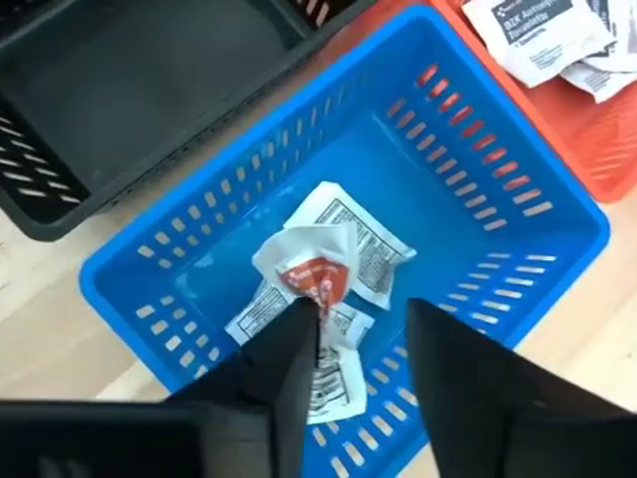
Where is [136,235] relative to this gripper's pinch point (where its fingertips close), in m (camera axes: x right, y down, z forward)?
(-0.062, -0.021, 0.018)

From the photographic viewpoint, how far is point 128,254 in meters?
0.13

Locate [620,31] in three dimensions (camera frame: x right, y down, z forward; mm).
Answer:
(154, -106, 223)

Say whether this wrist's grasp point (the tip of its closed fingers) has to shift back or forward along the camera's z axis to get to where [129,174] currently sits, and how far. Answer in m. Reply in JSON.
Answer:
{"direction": "forward", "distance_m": 0.023}

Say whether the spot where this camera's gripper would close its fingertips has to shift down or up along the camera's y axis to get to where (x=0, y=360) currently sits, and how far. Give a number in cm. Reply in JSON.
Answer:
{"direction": "down", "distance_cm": 2.7}

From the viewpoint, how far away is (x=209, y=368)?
0.219 feet

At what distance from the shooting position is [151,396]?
17.2cm

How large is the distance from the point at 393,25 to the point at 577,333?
173 mm

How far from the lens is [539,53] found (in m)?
0.21

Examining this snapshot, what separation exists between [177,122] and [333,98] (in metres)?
0.07

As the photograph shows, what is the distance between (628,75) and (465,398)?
23.3cm

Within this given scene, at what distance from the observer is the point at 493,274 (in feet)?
0.62

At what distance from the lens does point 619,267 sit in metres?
0.23

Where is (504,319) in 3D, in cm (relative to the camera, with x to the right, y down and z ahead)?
(6.9, 3.0, 15.9)

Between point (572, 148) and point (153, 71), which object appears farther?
point (572, 148)

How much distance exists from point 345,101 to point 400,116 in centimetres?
3.6

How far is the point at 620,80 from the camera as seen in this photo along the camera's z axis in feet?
0.73

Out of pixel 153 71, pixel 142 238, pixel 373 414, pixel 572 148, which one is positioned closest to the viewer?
pixel 142 238

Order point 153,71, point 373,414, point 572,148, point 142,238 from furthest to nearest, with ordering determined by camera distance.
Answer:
point 572,148, point 153,71, point 373,414, point 142,238

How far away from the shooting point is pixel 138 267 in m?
0.15

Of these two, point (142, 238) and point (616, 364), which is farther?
point (616, 364)

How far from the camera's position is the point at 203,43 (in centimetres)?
19.1

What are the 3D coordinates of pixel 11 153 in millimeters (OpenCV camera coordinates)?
(-106, -30, 145)

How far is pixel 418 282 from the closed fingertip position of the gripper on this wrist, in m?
0.10

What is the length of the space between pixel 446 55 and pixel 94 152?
5.74 inches

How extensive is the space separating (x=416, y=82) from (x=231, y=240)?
102 millimetres

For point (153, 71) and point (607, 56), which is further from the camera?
point (607, 56)
